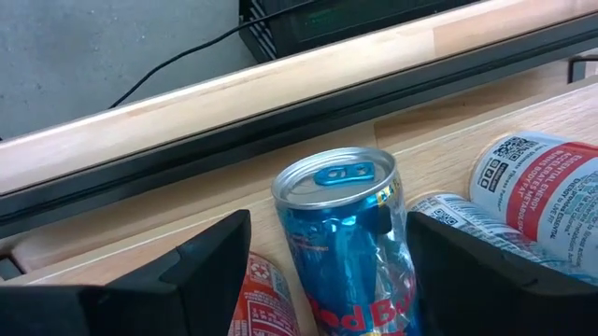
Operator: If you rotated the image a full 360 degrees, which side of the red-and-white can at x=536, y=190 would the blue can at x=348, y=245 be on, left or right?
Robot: left
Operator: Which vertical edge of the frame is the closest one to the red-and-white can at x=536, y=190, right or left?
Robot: right
